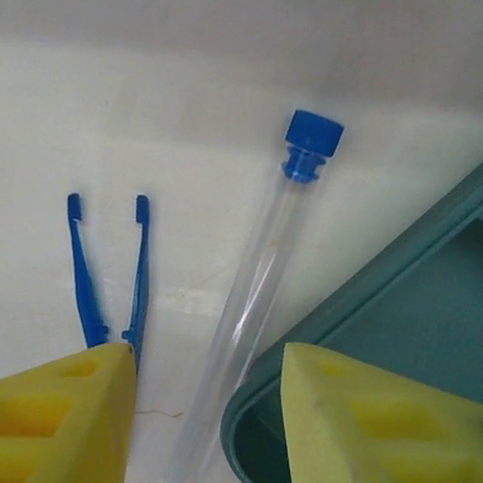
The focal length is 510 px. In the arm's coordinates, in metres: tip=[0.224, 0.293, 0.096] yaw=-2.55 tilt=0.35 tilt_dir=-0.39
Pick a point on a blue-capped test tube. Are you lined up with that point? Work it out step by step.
Blue-capped test tube: at (257, 285)
Where the gripper would land: (255, 248)
Gap right in the picture ~ 0.001 m
Gap up in the picture ~ -0.014 m
Picture right, in the arm's axes = (cos(yaw), sin(yaw)) = (cos(-2.55), sin(-2.55)) = (-0.830, -0.558)
Picture up, in the arm's axes = (-sin(yaw), cos(yaw)) = (0.558, -0.830)
Move = gap right * picture right + gap up * picture up = 0.001 * (-0.830, -0.558) + (-0.014) * (0.558, -0.830) = (-0.009, 0.011) m
Goal = tip + move = (0.224, 0.293) + (-0.009, 0.011) = (0.215, 0.304) m
Distance to move = sqrt((-0.009)**2 + 0.011**2) = 0.014 m
Lined up (within 0.02 m)? 0.014 < 0.02, so yes
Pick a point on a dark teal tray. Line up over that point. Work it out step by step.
Dark teal tray: at (463, 330)
Where the gripper would land: (255, 248)
Gap right in the picture ~ 0.066 m
Gap up in the picture ~ -0.023 m
Picture right, in the arm's axes = (cos(yaw), sin(yaw)) = (cos(-2.55), sin(-2.55)) = (-0.830, -0.558)
Picture up, in the arm's axes = (-sin(yaw), cos(yaw)) = (0.558, -0.830)
Move = gap right * picture right + gap up * picture up = 0.066 * (-0.830, -0.558) + (-0.023) * (0.558, -0.830) = (-0.068, -0.018) m
Goal = tip + move = (0.224, 0.293) + (-0.068, -0.018) = (0.156, 0.275) m
Distance to move = sqrt((-0.068)**2 + (-0.018)**2) = 0.070 m
Lined up already (within 0.02 m)? 0.070 >= 0.02, so no
